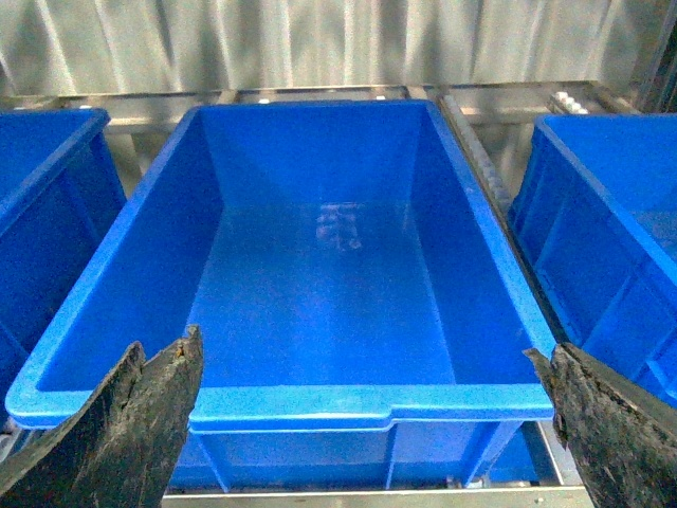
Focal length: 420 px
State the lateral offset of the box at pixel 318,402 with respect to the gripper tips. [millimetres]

Left by 20 mm

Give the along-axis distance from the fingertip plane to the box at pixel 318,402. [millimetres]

98 mm

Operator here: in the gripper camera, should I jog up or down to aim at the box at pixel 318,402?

Down

